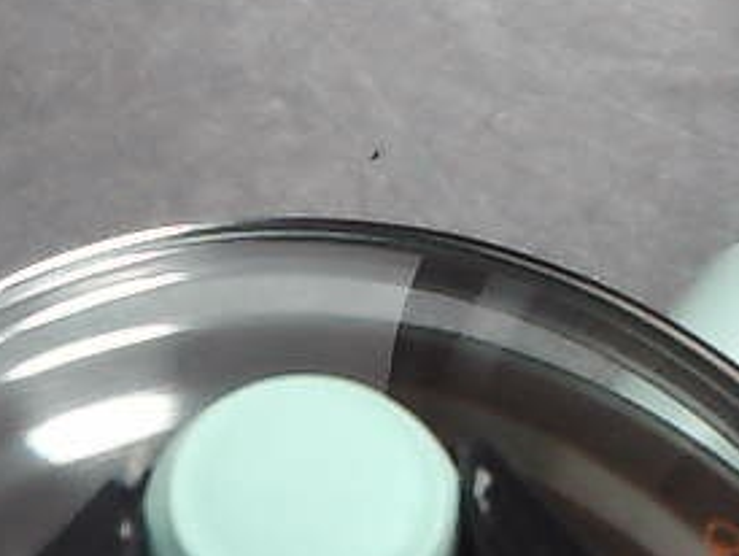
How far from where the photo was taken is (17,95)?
47.9 cm

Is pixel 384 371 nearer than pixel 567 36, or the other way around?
pixel 384 371

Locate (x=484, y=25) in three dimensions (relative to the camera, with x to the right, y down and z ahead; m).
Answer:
(0.050, -0.111, 0.536)

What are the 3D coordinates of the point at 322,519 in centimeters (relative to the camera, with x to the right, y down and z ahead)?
(-0.4, 2.1, 11.0)

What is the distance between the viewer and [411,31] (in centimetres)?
53.1

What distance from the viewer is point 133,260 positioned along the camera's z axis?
0.184 meters

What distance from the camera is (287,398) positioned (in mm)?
120

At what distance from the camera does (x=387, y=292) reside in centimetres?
18.9

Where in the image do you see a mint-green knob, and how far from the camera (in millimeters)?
(303,530), 109 millimeters

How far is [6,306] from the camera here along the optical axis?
17.6 cm

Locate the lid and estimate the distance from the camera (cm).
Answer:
(314, 443), 11.6 cm

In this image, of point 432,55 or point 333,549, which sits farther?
point 432,55

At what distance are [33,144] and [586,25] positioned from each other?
9.68 inches

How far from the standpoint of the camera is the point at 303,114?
0.481 meters

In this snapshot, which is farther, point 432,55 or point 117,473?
point 432,55

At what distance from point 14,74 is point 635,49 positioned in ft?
0.861

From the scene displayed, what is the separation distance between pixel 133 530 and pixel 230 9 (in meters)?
0.456

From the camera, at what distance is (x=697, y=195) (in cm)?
45.7

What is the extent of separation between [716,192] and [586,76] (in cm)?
8.3
